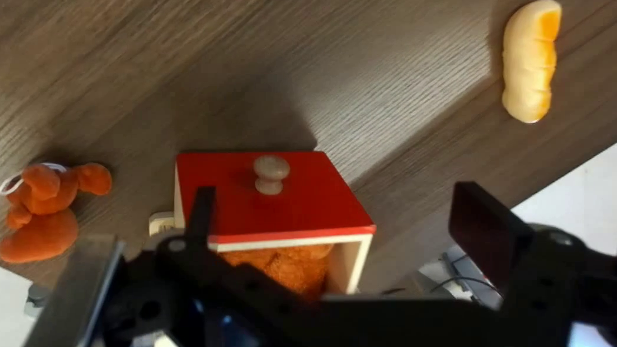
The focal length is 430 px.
Grasp planning: width of the round wooden knob?
Answer:
0.019m
